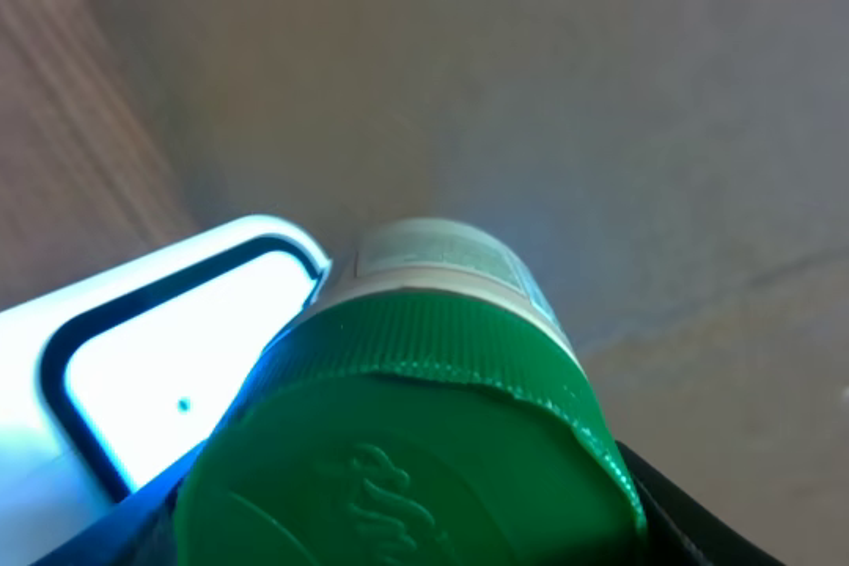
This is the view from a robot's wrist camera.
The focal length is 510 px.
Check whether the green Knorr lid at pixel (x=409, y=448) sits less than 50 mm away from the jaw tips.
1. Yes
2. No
1. Yes
